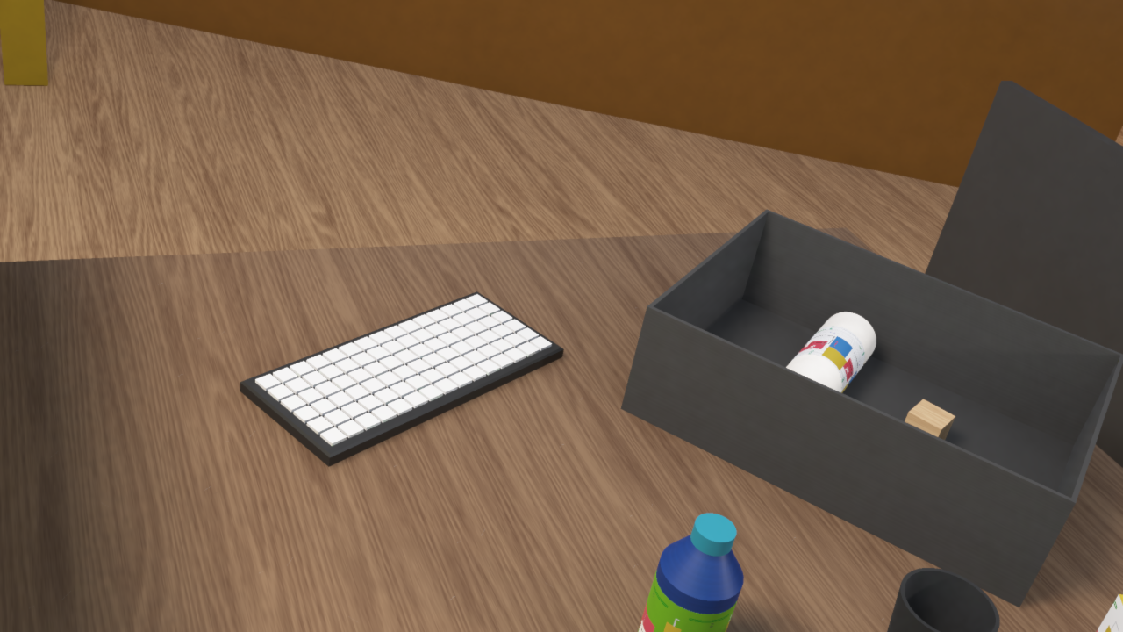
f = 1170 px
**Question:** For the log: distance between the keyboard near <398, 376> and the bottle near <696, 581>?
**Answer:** 40 cm

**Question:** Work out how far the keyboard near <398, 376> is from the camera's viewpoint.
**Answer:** 111 cm

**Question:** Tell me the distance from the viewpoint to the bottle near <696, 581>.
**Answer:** 82 cm

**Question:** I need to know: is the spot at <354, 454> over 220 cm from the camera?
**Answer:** No

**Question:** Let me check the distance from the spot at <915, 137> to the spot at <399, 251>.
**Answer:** 289 cm

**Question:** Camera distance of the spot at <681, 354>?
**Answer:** 109 cm

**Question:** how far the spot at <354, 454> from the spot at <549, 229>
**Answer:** 214 cm

